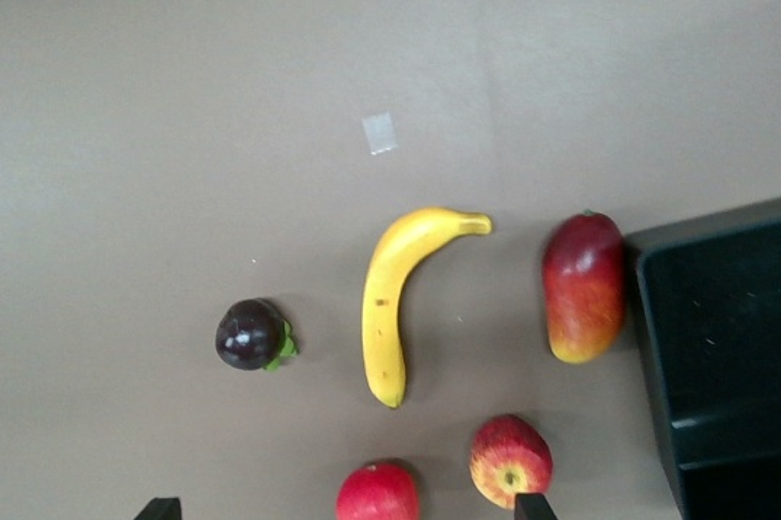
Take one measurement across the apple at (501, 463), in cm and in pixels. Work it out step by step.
True size ≈ 6.9 cm
Edges: (473, 479), (545, 440)
Size in pixels = √((545 - 473)² + (479 - 440)²) = 82 px
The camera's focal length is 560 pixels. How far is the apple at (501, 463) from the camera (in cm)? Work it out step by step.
Distance = focal length · true size / size in pixels = 560 · 6.9 / 82 = 47.1 cm
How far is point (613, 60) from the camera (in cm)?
42.6
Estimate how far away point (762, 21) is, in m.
0.404
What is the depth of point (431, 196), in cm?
47.5
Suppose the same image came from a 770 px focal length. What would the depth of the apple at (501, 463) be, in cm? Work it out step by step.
Distance = focal length · true size / size in pixels = 770 · 6.9 / 82 = 64.8 cm
